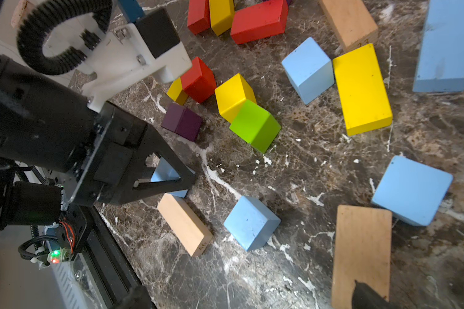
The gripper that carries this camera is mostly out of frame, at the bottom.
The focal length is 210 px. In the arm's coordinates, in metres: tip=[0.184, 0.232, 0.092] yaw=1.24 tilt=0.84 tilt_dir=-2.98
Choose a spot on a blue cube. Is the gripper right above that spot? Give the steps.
Blue cube: pixel (251, 223)
Spot straight below the gripper: (300, 270)
Gap right in the picture ≈ -0.028 m
Gap up in the picture ≈ 0.034 m
Picture right, in the arm's axes = (cos(yaw), sin(yaw)) = (cos(1.24), sin(1.24)) = (0.325, 0.946)
Picture up, in the arm's axes = (-sin(yaw), cos(yaw)) = (-0.946, 0.325)
Move = gap right * picture right + gap up * picture up = -0.028 * (0.325, 0.946) + 0.034 * (-0.946, 0.325) = (-0.041, -0.015) m
Target = tip + move = (0.184, 0.232) + (-0.041, -0.015) = (0.143, 0.217) m
Length of the move = sqrt((-0.041)^2 + (-0.015)^2) = 0.044 m
Lined up (within 0.02 m)? 0.044 >= 0.02, so no
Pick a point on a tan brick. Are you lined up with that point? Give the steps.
Tan brick: pixel (184, 224)
Spot straight below the gripper: (300, 270)
Gap right in the picture ≈ -0.115 m
Gap up in the picture ≈ 0.034 m
Picture right, in the arm's axes = (cos(yaw), sin(yaw)) = (cos(1.24), sin(1.24)) = (0.325, 0.946)
Picture up, in the arm's axes = (-sin(yaw), cos(yaw)) = (-0.946, 0.325)
Move = gap right * picture right + gap up * picture up = -0.115 * (0.325, 0.946) + 0.034 * (-0.946, 0.325) = (-0.070, -0.098) m
Target = tip + move = (0.184, 0.232) + (-0.070, -0.098) = (0.114, 0.134) m
Length of the move = sqrt((-0.070)^2 + (-0.098)^2) = 0.120 m
Lined up (within 0.02 m)? 0.120 >= 0.02, so no
